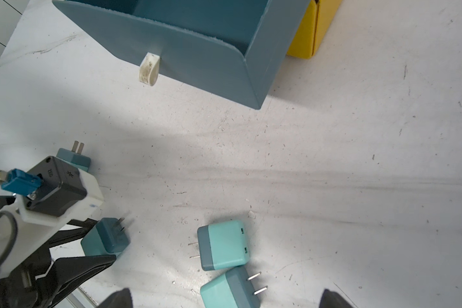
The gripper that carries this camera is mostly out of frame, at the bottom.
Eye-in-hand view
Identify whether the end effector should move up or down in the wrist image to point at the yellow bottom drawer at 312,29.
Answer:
up
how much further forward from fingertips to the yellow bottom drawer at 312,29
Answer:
0.186 m
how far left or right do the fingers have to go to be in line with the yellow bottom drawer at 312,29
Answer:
right: 0.082 m
